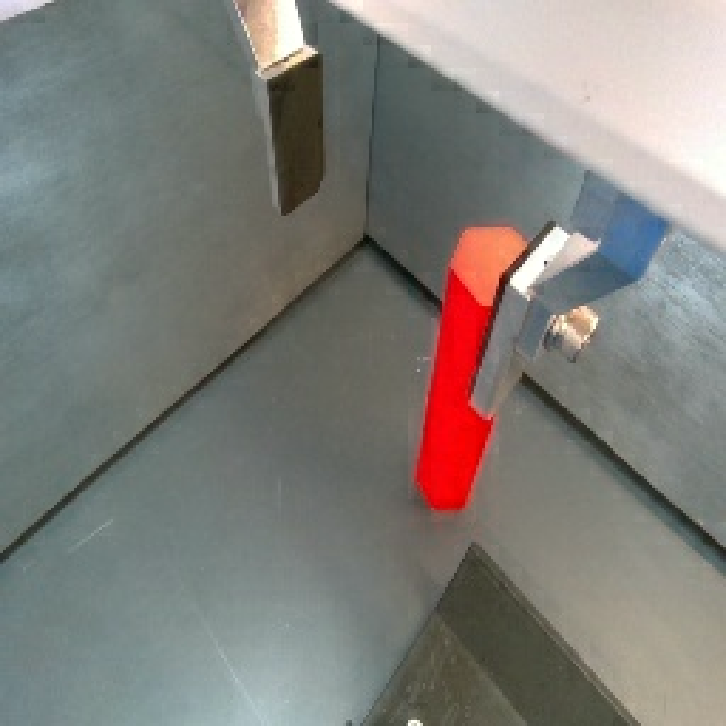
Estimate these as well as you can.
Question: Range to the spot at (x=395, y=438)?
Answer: about 32.3 cm

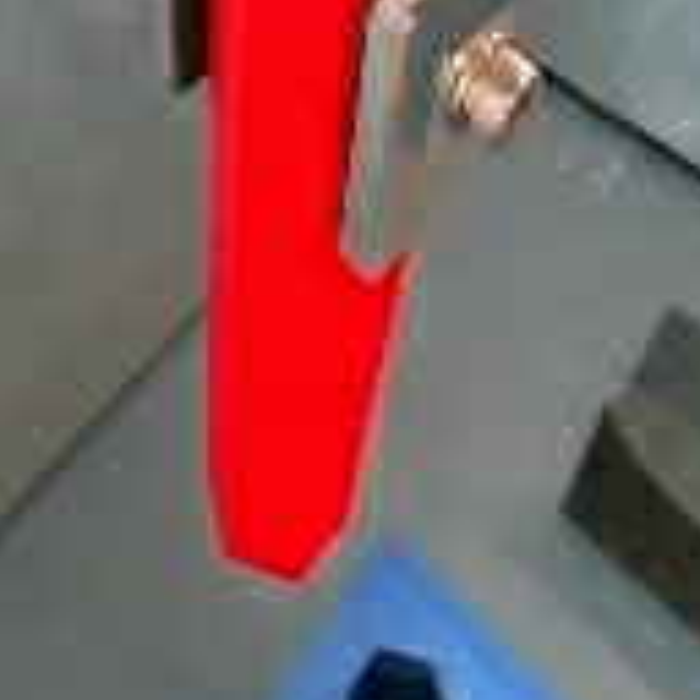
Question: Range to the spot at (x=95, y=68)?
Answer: about 45.5 cm

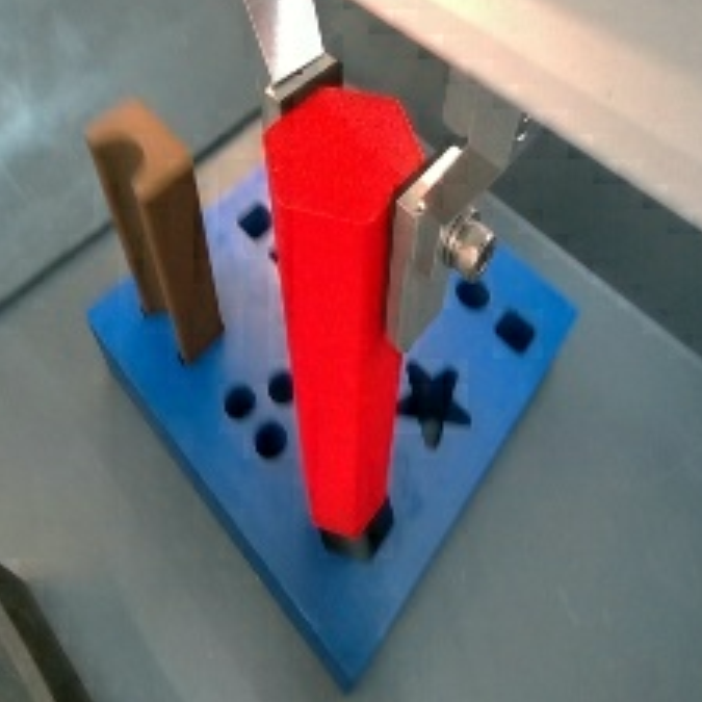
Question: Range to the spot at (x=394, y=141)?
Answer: about 12.3 cm

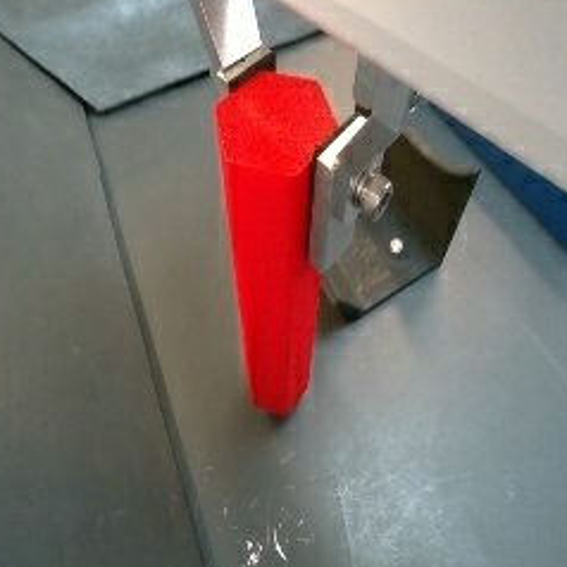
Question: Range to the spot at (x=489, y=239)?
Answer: about 31.0 cm

